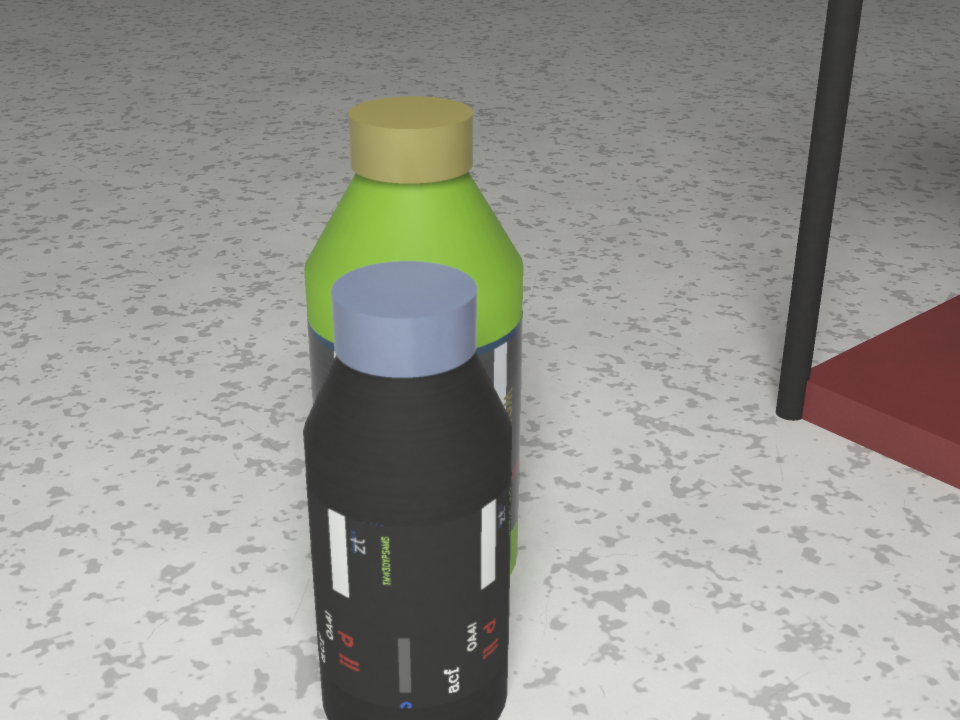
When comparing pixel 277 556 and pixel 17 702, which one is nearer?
pixel 17 702

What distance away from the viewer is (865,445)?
1.322 ft

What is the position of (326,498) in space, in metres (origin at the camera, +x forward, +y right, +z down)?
(0.255, -0.032, 0.029)

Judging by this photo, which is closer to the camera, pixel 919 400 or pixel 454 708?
pixel 454 708

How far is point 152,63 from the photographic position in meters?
0.896

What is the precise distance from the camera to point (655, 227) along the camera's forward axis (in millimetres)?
590

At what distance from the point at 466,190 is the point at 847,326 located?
0.248 metres

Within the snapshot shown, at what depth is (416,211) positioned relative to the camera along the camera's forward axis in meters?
0.286

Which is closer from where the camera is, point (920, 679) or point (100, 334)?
point (920, 679)

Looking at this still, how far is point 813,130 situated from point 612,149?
333mm

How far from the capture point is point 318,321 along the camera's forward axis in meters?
0.300

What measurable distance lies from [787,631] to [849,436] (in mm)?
108

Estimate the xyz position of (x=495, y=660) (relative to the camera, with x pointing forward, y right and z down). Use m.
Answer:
(0.279, 0.004, 0.069)

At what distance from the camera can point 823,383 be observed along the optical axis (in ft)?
1.352

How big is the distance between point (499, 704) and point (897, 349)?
0.224 metres

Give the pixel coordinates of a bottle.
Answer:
[409, 503]

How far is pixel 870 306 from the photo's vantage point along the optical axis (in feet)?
1.661

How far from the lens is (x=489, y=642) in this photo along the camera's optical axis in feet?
0.899
